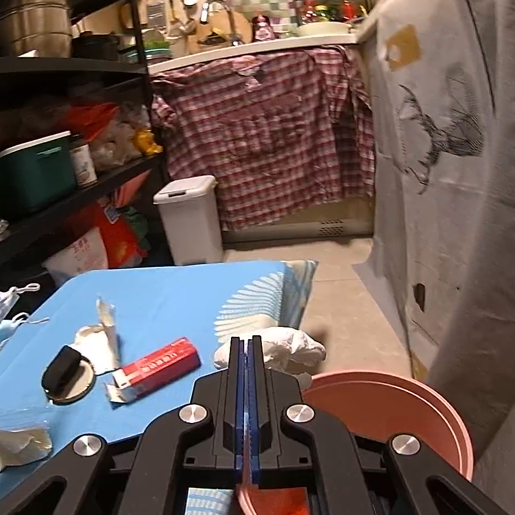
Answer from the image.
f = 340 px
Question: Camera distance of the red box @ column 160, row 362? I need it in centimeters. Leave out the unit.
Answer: 37.9

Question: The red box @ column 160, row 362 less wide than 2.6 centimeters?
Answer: No.

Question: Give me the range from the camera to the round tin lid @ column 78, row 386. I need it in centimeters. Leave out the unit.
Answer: 37.5

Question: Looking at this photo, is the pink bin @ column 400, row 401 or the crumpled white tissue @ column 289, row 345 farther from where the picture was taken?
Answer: pink bin

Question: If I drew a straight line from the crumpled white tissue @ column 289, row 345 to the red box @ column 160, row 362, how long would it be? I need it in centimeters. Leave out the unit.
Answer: 28.1

